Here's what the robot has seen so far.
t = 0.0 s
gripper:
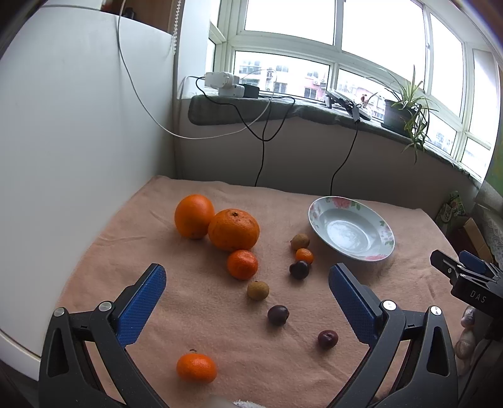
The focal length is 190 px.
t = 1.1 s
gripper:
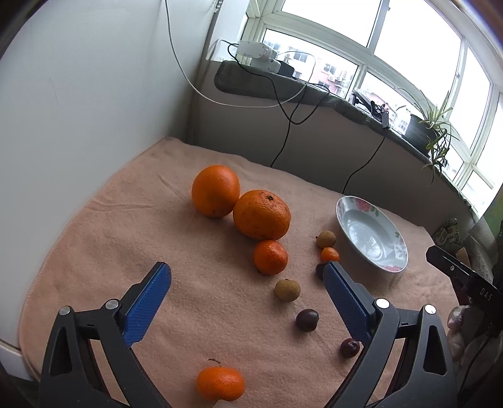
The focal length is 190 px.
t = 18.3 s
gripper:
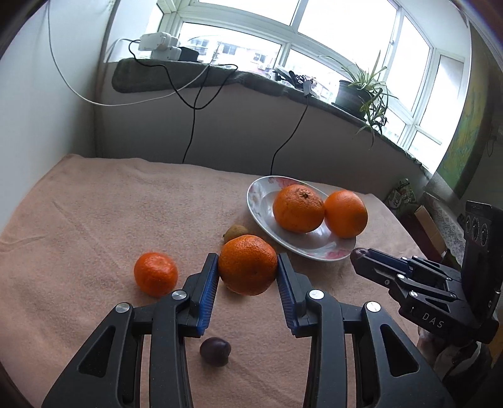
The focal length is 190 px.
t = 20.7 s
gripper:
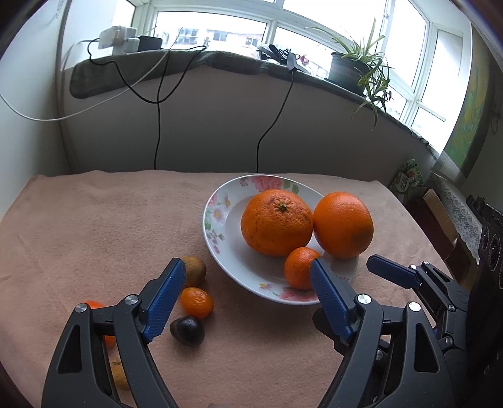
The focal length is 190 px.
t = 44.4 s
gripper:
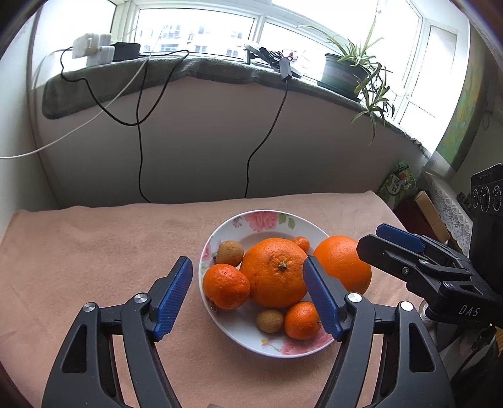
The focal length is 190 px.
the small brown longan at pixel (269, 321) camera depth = 14.8 cm
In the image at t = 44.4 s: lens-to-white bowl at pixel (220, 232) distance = 21.1 cm
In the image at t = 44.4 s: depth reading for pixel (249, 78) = 29.3 cm
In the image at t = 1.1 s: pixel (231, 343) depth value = 14.4 cm
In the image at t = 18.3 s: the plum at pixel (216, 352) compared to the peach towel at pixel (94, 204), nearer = The plum
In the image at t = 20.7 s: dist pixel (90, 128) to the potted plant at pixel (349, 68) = 69.4 cm
